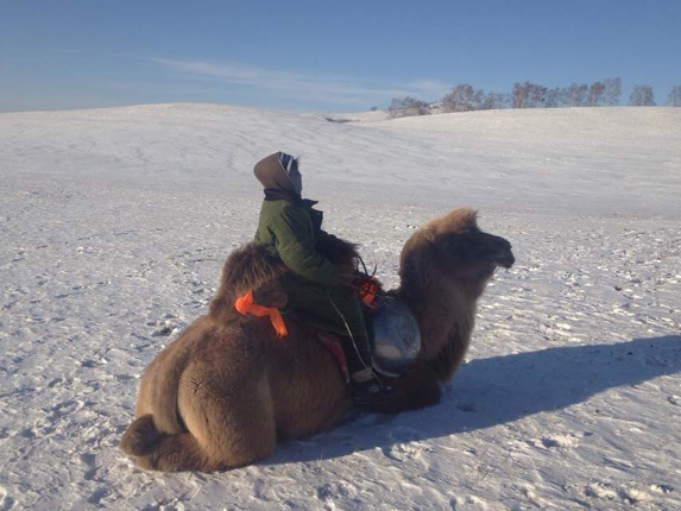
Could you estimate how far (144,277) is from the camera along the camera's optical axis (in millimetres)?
8679

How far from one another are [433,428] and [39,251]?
796cm

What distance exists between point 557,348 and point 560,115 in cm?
5496

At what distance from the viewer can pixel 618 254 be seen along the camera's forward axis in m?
10.7

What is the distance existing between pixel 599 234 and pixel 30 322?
435 inches

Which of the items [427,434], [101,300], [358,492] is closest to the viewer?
[358,492]

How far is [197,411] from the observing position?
12.0 ft

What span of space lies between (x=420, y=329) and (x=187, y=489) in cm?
205

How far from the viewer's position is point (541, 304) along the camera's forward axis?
7.63 metres

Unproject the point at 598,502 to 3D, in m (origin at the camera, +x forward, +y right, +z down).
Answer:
(3.46, 1.44, 1.38)

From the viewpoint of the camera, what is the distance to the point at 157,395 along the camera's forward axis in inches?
150

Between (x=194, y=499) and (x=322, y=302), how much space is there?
4.96 ft

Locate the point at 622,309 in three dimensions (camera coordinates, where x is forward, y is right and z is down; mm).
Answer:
(7346, 3343, 642)

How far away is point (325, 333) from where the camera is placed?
440 cm

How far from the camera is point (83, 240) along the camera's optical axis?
1097 centimetres

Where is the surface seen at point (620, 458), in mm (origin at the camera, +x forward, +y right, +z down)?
(3925, 1778, 1285)

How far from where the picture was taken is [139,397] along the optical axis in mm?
4125

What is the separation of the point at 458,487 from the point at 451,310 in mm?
1534

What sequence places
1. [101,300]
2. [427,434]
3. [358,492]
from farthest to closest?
[101,300]
[427,434]
[358,492]

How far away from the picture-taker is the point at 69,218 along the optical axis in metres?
13.2

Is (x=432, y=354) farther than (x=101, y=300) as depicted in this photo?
No

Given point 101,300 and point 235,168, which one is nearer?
point 101,300

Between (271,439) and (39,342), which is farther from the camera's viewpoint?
(39,342)
